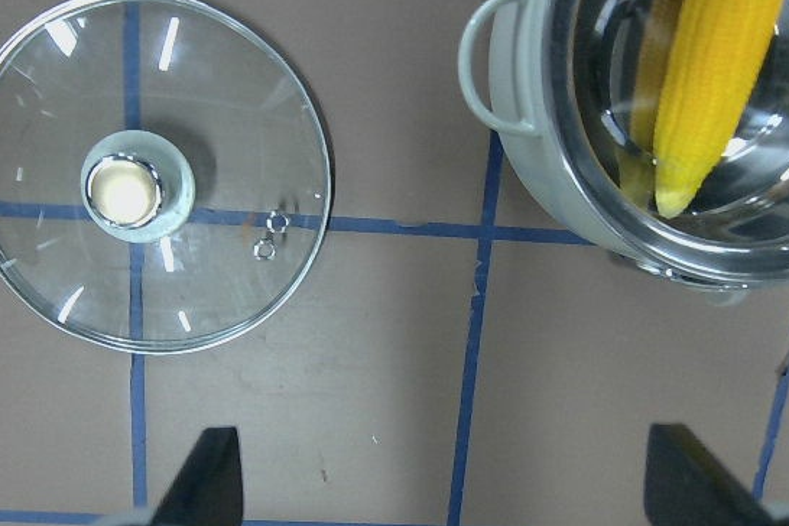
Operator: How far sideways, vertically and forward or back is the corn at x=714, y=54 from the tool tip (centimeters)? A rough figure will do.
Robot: Shift 15 cm to the right, 11 cm up and 23 cm forward.
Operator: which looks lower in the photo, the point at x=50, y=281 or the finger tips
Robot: The finger tips are lower in the photo.
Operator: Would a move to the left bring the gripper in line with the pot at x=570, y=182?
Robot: No.
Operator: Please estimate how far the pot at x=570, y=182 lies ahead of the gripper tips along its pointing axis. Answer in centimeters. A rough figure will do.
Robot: Close to 18 cm.
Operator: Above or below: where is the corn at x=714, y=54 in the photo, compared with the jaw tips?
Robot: In the photo, the corn at x=714, y=54 is above the jaw tips.
